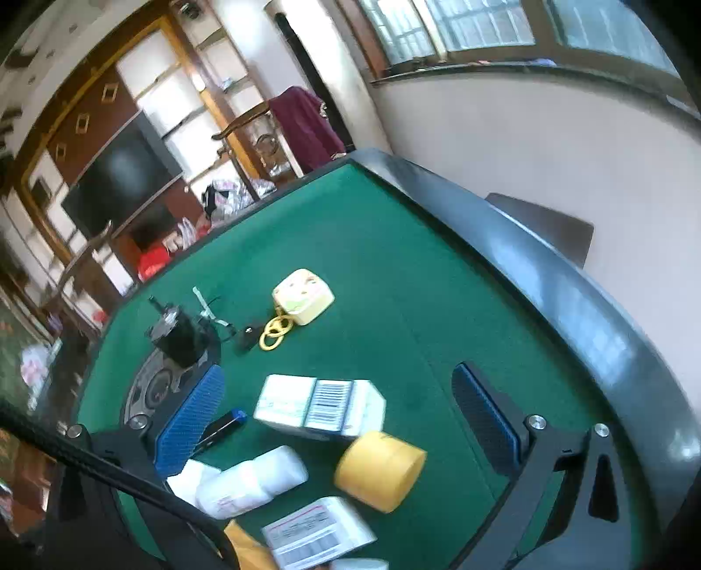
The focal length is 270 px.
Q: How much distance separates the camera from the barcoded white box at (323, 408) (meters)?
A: 0.143 meters
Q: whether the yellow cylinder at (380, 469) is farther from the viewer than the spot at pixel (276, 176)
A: No
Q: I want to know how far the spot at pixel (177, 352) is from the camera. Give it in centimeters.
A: 26.2 centimeters
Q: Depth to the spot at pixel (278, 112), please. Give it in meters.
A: 0.917 meters
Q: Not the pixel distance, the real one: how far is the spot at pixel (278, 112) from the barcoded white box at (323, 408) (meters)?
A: 1.129 meters
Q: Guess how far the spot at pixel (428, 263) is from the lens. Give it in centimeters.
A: 23.8 centimeters
